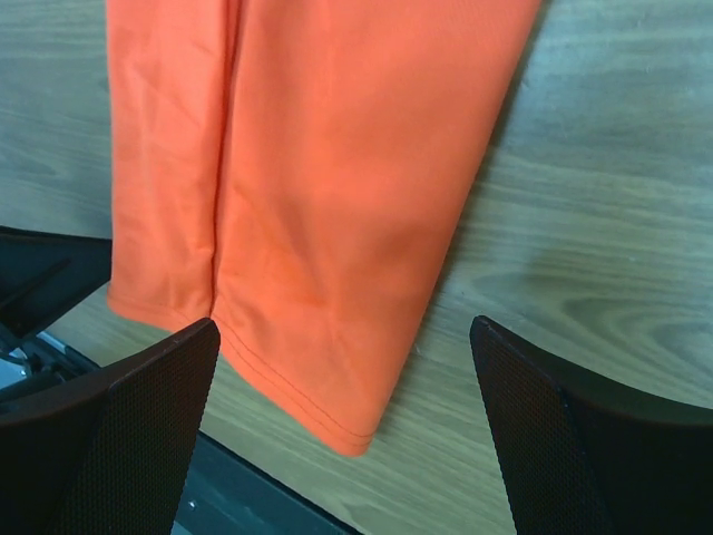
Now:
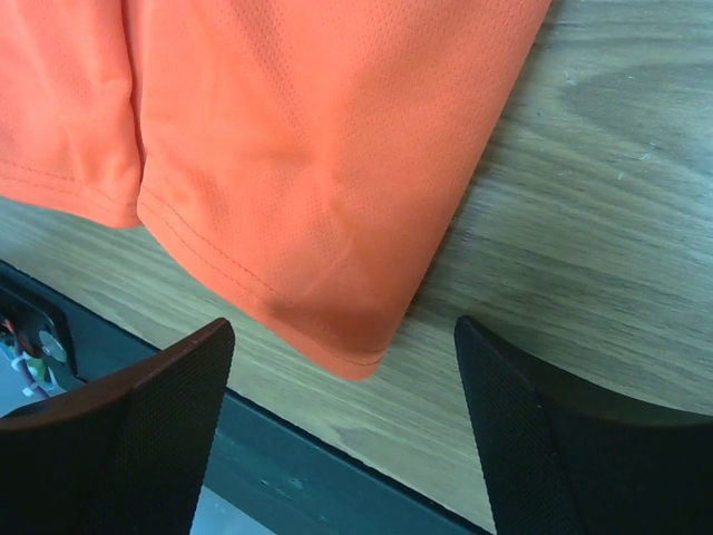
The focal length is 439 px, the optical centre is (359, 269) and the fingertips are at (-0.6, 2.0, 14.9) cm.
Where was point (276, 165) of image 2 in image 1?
[302, 307]
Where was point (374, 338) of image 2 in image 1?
[365, 422]
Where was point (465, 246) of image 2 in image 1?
[429, 368]
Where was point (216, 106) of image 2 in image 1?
[267, 269]
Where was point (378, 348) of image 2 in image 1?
[368, 431]
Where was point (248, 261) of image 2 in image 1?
[281, 368]
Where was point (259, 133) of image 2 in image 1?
[293, 287]
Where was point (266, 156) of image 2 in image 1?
[297, 301]
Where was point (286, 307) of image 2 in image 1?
[305, 401]
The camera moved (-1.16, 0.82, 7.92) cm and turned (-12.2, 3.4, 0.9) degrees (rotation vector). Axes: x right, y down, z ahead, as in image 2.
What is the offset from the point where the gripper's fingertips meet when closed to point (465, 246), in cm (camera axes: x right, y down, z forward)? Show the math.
Match in image 1: (429, 368)
Lens distortion: small
Without the rotation = (429, 368) rotated by (12.2, -3.4, -0.9) degrees = (402, 272)
Disparity in x = 402 − 465 = -63 px
Pixels from centre = 402 − 359 = 43 px
Depth = (focal length × move right − pixels from centre × move ahead) / disparity = (439 × (-1.16) − 43 × 7.92) / (-63) = (-509.24 − 340.56) / (-63) = -849.8 / (-63) = 13.5 cm
Right of the camera = (x − centre x) × depth / focal length = (465 − 359) × 13.5 / 439 = 3.3 cm
Down from the camera = (y − centre y) × depth / focal length = (246 − 269) × 13.5 / 439 = -0.7 cm
Offset = (right, down, depth) − fingertips = (3.3, -0.7, 13.5) − (-0.6, 2.0, 14.9) = (3.9, -2.7, -1.4) cm
Between the fingers? no
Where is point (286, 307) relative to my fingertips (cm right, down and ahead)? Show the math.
Match in image 1: (305, 401)
Lens distortion: small
Without the rotation = (305, 401) rotated by (12.2, -3.4, -0.9) degrees = (282, 305)
Disparity in x = 282 − 286 = -4 px, too small to triangulate
Depth ≈ 15.6 cm
Right of the camera = (x − centre x) × depth / focal length = (286 − 359) × 15.6 / 439 = -2.6 cm
Down from the camera = (y − centre y) × depth / focal length = (307 − 269) × 15.6 / 439 = 1.4 cm
Offset = (right, down, depth) − fingertips = (-2.6, 1.4, 15.6) − (-0.6, 2.0, 14.9) = (-2.0, -0.6, 0.7) cm
Between the fingers? maybe
